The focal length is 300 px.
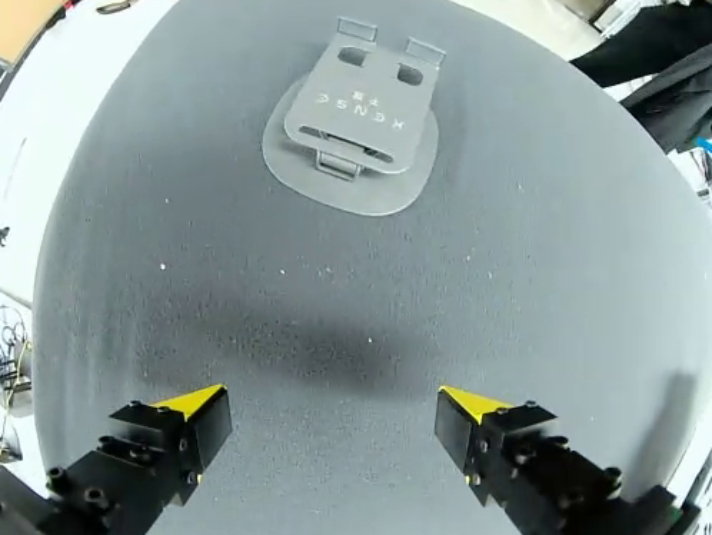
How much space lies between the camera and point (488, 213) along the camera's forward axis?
0.475 ft

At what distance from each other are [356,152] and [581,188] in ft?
0.520

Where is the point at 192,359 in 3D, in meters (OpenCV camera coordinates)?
(-0.074, 0.041, 0.118)

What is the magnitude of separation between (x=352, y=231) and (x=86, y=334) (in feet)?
0.497

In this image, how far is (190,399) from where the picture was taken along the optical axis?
81mm

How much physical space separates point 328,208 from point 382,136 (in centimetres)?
4.0

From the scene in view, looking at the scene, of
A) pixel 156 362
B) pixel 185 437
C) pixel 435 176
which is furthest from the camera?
pixel 435 176

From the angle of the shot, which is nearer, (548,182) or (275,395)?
(275,395)

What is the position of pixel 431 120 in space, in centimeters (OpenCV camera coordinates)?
(4.1, -7.9, 14.6)

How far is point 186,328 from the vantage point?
11.9 centimetres

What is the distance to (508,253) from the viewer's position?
0.472ft

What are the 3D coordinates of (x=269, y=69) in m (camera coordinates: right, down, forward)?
(-0.046, -0.113, 0.139)

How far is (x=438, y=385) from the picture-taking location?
131 mm

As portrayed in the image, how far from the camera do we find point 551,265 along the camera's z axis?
14.7 centimetres

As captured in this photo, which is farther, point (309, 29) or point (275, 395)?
point (309, 29)

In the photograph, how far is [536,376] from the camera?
13.9 centimetres

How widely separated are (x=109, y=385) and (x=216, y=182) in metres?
0.121

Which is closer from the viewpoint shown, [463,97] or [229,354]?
[229,354]

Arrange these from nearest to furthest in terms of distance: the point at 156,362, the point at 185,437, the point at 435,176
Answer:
the point at 185,437 → the point at 156,362 → the point at 435,176

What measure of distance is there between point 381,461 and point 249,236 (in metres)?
0.123

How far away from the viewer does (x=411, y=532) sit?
120 millimetres

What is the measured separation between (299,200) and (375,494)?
14.9cm

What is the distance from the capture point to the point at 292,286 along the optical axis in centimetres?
12.8
